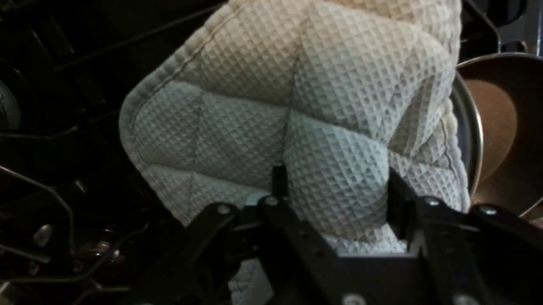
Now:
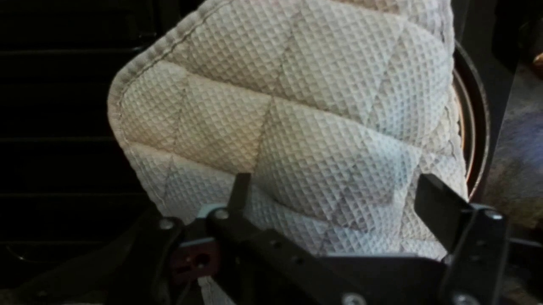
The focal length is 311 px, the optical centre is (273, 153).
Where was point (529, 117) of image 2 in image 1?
out of view
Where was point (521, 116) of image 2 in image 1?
out of view
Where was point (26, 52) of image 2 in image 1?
hidden
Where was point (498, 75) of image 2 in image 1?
out of view
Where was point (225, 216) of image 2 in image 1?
on the gripper
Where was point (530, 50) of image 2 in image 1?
out of view
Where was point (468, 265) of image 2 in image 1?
on the gripper
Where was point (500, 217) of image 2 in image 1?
on the gripper
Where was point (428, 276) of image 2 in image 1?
on the gripper
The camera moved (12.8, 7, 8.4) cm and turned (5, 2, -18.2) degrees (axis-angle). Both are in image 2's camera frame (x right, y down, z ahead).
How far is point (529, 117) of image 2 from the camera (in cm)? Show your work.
Match in image 1: out of view, so can't triangulate
Estimated depth ~ 27.9 cm
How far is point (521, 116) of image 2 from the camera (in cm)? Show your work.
Match in image 1: out of view, so can't triangulate
Estimated depth ~ 27.9 cm
